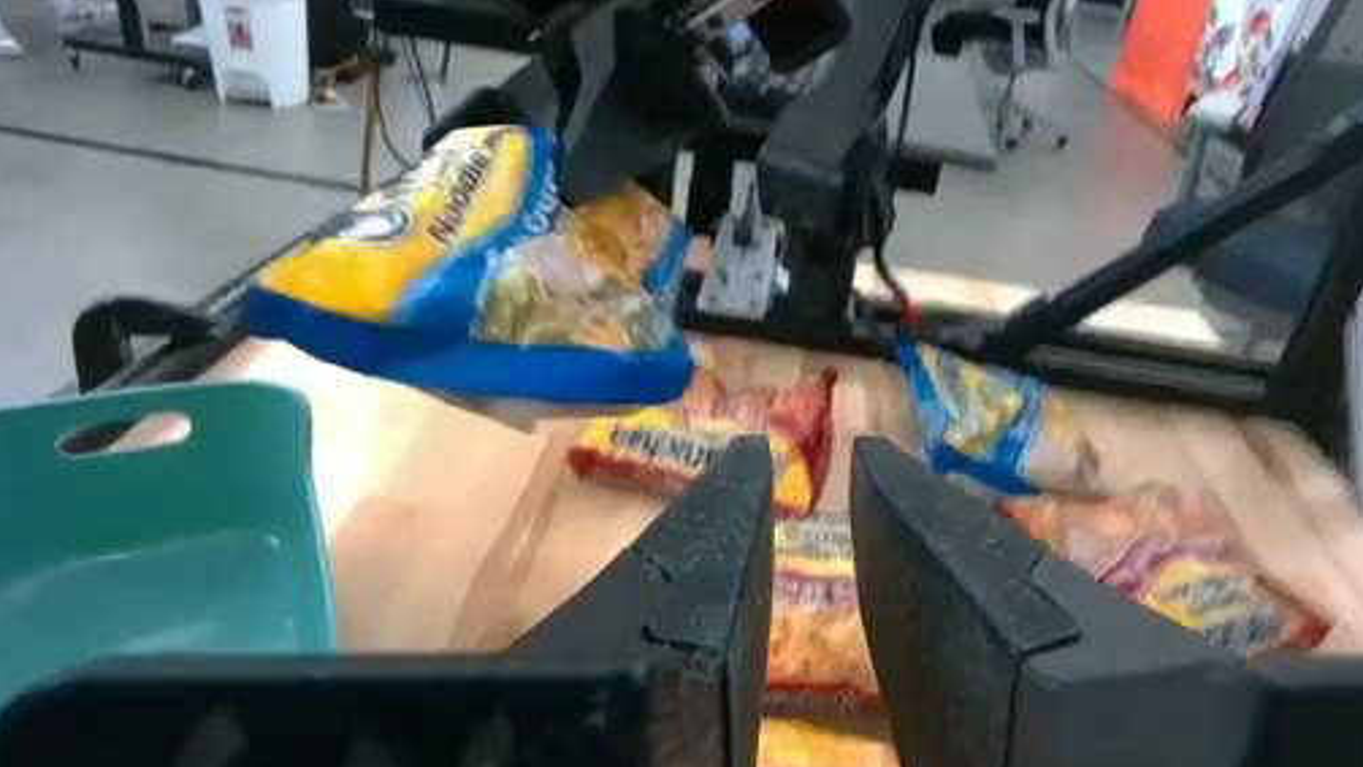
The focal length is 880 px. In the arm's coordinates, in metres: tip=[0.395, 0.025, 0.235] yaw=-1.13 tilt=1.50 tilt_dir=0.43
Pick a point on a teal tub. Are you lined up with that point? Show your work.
Teal tub: pixel (104, 546)
Where the gripper would land, going straight down: below the image
Error right in the image ≈ -0.259 m
Error up in the image ≈ 0.215 m
Image right, in the arm's axes = (cos(yaw), sin(yaw)) = (cos(-1.13), sin(-1.13)) = (0.427, -0.904)
Image up, in the arm's axes = (-sin(yaw), cos(yaw)) = (0.904, 0.427)
Move = error right × image right + error up × image up = -0.259 × (0.427, -0.904) + 0.215 × (0.904, 0.427) = (0.084, 0.326) m
New position = tip + move = (0.395, 0.025) + (0.084, 0.326) = (0.479, 0.351) m
Length of the move = √(0.084² + 0.326²) = 0.337 m
Lined up (within 0.02 m)? 0.337 ≥ 0.02, so no
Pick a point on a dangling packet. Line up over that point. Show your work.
Dangling packet: pixel (470, 272)
Where the gripper would land, going straight down: below the image
Error right in the image ≈ -0.080 m
Error up in the image ≈ 0.134 m
Image right, in the arm's axes = (cos(yaw), sin(yaw)) = (cos(-1.13), sin(-1.13)) = (0.427, -0.904)
Image up, in the arm's axes = (-sin(yaw), cos(yaw)) = (0.904, 0.427)
Move = error right × image right + error up × image up = -0.080 × (0.427, -0.904) + 0.134 × (0.904, 0.427) = (0.087, 0.130) m
New position = tip + move = (0.395, 0.025) + (0.087, 0.130) = (0.482, 0.155) m
Length of the move = √(0.087² + 0.130²) = 0.156 m
Lined up to begin with (within 0.02 m)? 0.156 ≥ 0.02, so no
